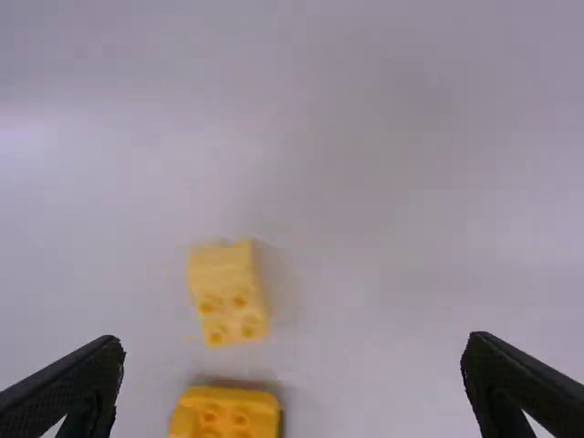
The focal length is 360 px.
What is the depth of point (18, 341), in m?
0.200
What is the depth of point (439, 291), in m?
0.179
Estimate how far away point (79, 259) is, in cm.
18.6
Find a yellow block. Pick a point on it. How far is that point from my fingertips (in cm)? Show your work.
Where the fingertips would meet: at (295, 354), depth ≈ 9.5 cm
Yellow block: at (207, 412), depth ≈ 17.5 cm
Forward = object depth - fingertip depth = 17.5 - 9.5 = 8.0 cm
Right of the fingertips ≈ -4.3 cm
Down from the fingertips ≈ 5.9 cm
Total distance = √(forward² + right² + down²) = √(8.0² + (-4.3)² + 5.9²) = 10.8 cm
